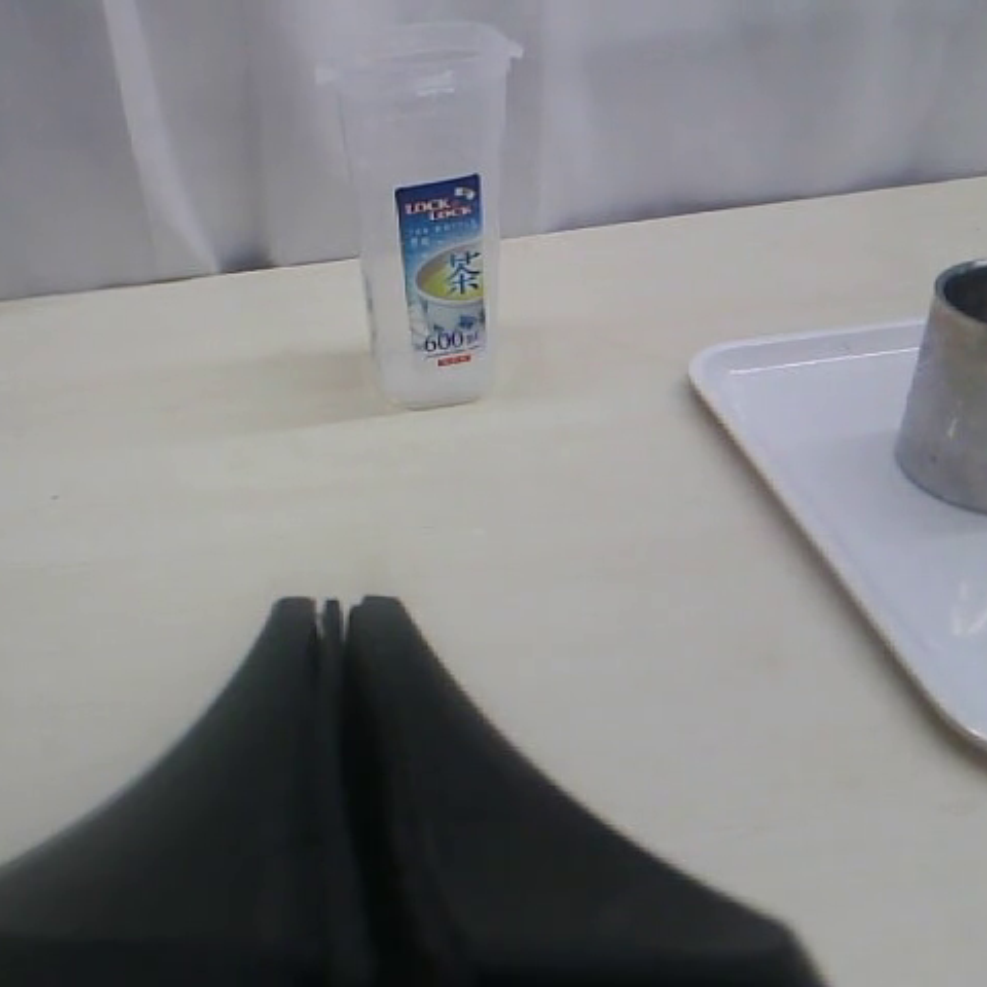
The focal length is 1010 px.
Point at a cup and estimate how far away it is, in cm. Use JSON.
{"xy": [957, 432], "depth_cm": 40.0}
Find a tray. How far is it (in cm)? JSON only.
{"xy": [811, 401], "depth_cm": 48.0}
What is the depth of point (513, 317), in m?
0.585
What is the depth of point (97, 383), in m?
0.567
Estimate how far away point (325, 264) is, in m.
0.674
